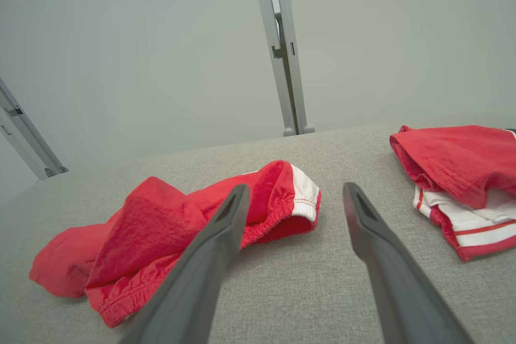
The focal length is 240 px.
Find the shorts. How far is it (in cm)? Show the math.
Pixel: (172, 230)
Endpoints: (50, 292), (301, 170)
Size in pixels = √((301 - 50)² + (292 - 170)²) = 279 px
Real size ≈ 26.2 cm
Distance from the camera = focal length × real size / size in pixels = 240 × 26.2 / 279 = 22.5 cm
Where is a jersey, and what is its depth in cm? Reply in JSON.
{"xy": [497, 167], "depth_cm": 19.3}
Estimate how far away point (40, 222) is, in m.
0.347
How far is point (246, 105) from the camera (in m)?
0.812
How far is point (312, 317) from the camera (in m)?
0.176
